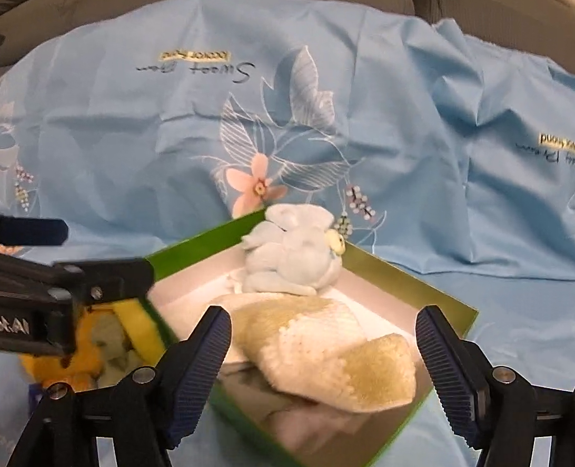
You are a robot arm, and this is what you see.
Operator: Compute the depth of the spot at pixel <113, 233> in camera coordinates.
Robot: 45.5 centimetres.
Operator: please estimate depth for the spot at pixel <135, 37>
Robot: The spot at pixel <135, 37> sits about 37.6 centimetres away.
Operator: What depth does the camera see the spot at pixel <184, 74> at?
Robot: The depth is 37.6 centimetres.
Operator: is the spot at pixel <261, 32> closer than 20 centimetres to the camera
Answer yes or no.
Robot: no
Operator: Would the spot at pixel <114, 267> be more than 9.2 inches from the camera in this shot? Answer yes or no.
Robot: no
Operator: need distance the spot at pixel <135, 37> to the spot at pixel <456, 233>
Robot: approx 54.7 centimetres
